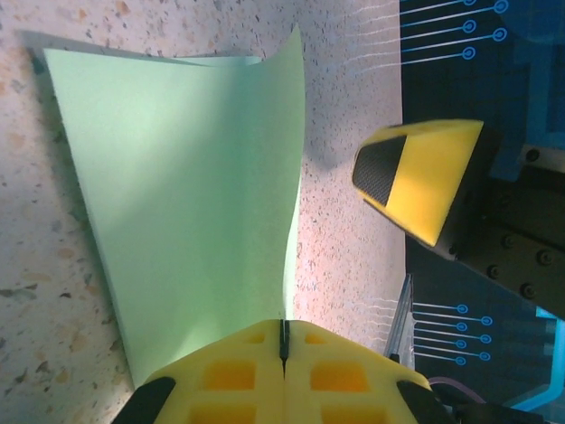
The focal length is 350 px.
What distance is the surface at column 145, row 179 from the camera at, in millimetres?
88 mm
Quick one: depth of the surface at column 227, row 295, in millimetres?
119 mm
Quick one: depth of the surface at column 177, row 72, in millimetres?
98 mm
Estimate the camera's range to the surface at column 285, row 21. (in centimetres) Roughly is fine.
16 cm
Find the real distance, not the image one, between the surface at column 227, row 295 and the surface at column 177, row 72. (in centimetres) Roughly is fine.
7 cm
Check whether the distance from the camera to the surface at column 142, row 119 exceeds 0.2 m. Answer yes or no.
no
